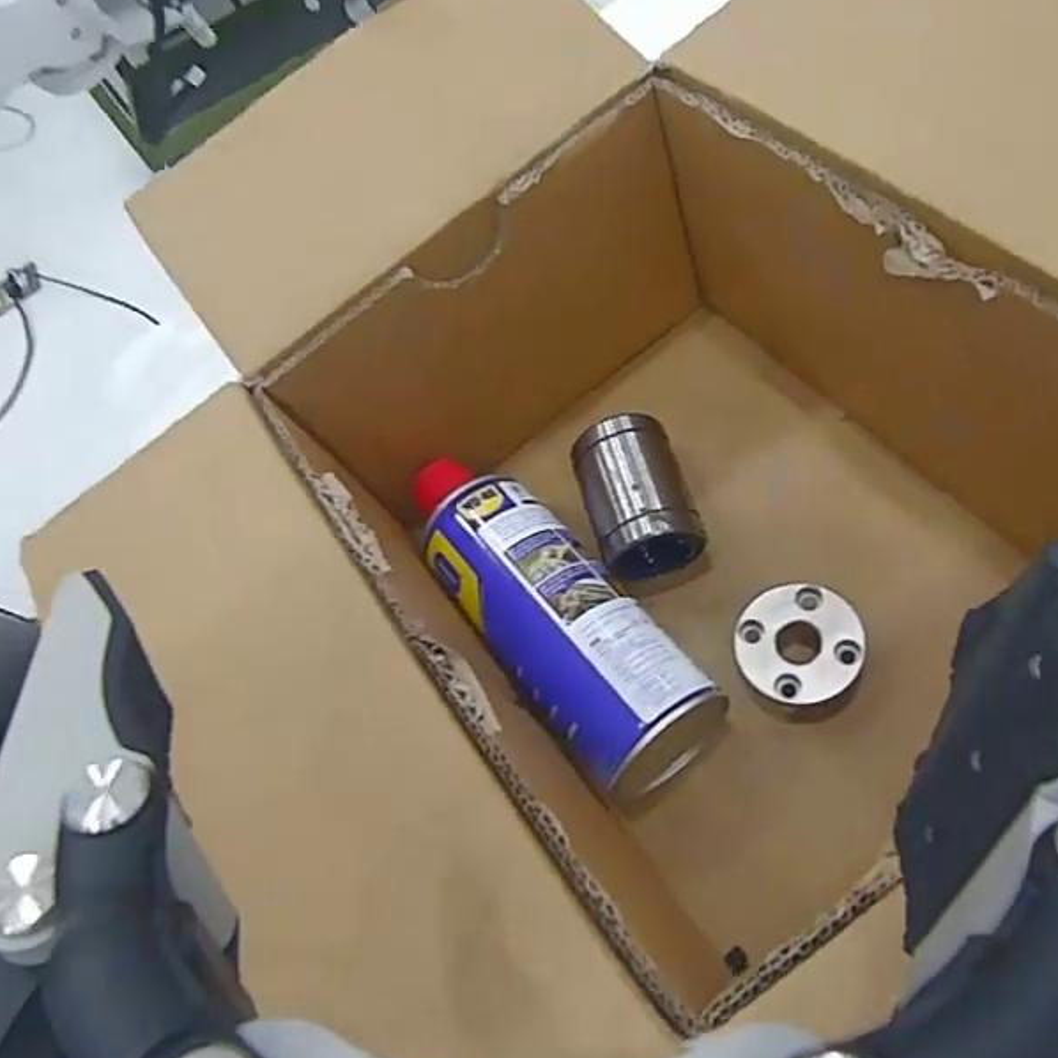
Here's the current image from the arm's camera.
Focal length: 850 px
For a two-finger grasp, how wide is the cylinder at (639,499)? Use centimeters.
5.2 centimeters
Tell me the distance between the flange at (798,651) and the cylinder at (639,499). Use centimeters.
10.4 centimeters
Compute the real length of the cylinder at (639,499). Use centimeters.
9.2 centimeters
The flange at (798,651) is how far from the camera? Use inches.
15.7 inches
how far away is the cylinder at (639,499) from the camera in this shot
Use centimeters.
40.8 centimeters
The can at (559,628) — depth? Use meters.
0.368 meters
